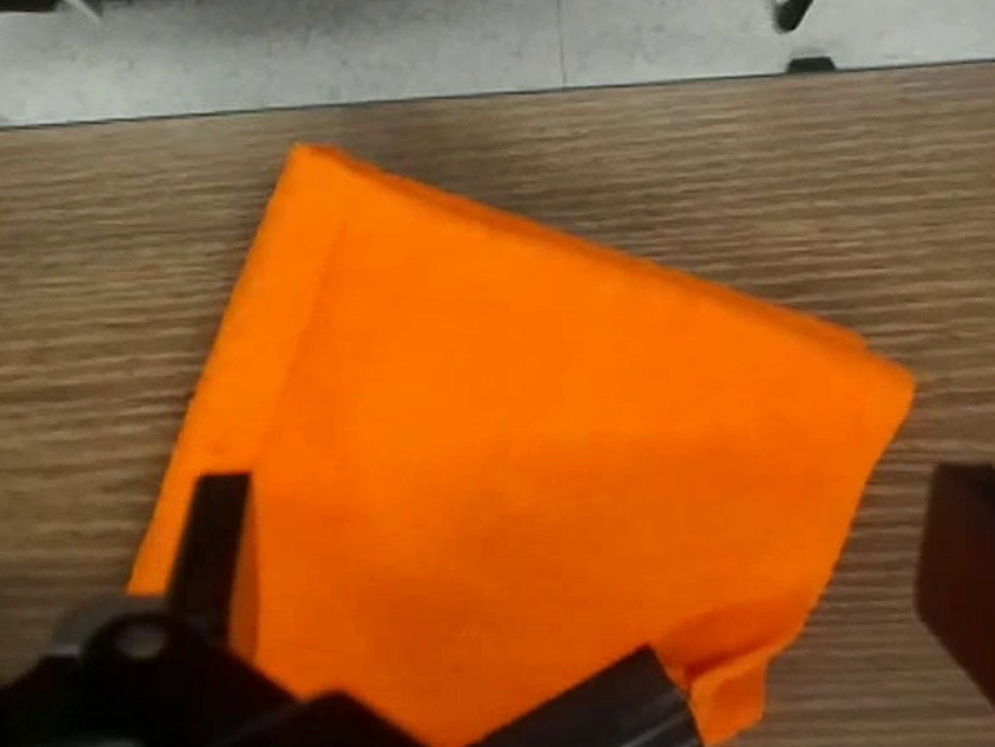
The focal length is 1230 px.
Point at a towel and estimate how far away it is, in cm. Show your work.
Location: (556, 442)
Opposite edges: (199, 382), (815, 601)
Size in pixels = sqrt((815 - 199)^2 + (601 - 382)^2) = 654 px
True size ≈ 16.5 cm
Distance from the camera = focal length * true size / size in pixels = 1230 * 16.5 / 654 = 31.0 cm
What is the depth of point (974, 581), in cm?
14.9
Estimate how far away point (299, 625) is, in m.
0.317
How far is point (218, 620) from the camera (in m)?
0.122
